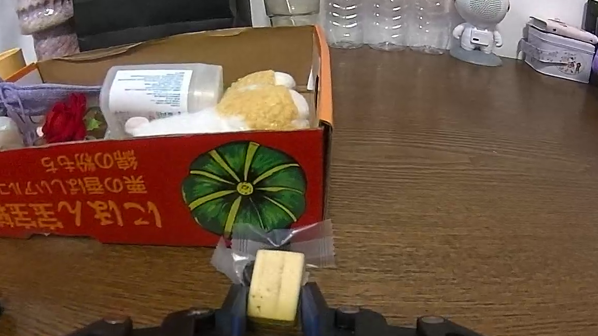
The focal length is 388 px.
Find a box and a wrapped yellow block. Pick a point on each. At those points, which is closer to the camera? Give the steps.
Box: pixel (128, 185), depth ≈ 18.3 cm
Wrapped yellow block: pixel (275, 285), depth ≈ 14.4 cm
Comparison: 14.4 < 18.3
Answer: wrapped yellow block
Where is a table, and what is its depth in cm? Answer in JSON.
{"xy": [480, 191], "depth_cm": 23.4}
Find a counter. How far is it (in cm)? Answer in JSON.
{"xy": [480, 166], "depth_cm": 25.9}
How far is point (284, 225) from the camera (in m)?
0.191
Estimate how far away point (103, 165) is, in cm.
17.6
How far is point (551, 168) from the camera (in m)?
0.252
